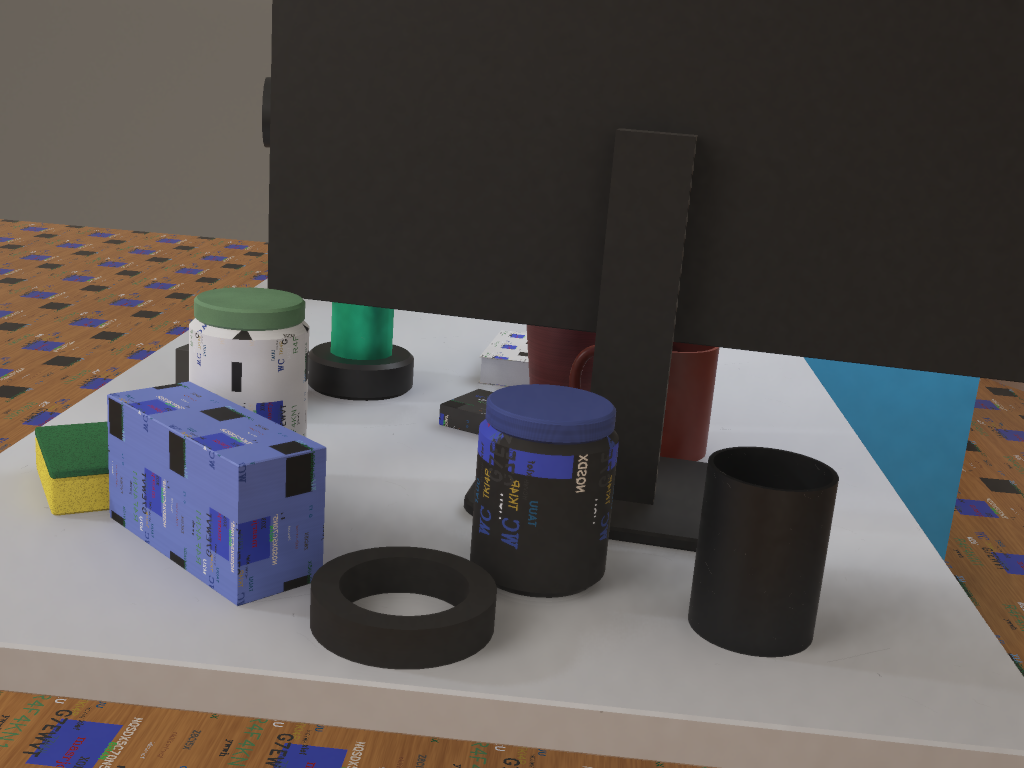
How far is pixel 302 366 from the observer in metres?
0.813

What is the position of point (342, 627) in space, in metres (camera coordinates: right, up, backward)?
(-0.092, -0.133, -0.626)

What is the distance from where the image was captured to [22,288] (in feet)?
13.645

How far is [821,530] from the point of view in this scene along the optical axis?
65.6 centimetres

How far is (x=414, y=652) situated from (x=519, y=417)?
15.4 centimetres

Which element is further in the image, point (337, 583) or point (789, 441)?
point (789, 441)

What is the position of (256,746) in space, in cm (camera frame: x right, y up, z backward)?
(-35.3, -50.1, -159.0)

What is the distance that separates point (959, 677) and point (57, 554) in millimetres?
552

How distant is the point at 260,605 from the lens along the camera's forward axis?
2.237 feet

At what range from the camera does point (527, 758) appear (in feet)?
5.284

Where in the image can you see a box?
(217, 489)

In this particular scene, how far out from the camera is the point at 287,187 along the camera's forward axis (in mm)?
876

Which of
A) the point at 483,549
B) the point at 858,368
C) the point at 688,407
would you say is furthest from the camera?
the point at 858,368

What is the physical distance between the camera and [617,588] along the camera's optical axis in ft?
2.428

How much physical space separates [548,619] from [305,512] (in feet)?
0.526

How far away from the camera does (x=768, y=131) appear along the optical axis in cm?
79.9

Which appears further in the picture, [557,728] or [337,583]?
[337,583]

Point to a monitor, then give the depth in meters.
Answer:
(662, 186), 0.797 meters

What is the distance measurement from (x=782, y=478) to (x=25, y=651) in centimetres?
44.7
